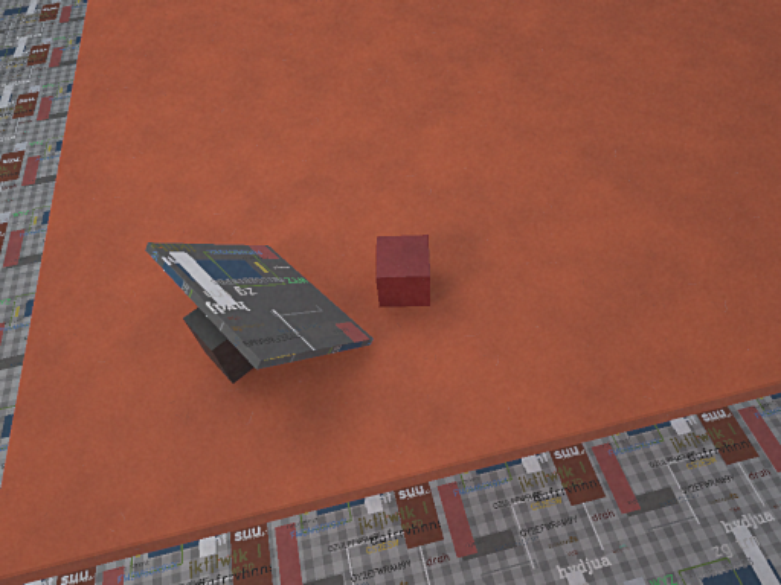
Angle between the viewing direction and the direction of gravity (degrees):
36
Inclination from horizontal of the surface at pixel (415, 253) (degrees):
0
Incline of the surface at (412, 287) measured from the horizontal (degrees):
90
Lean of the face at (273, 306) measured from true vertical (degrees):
48
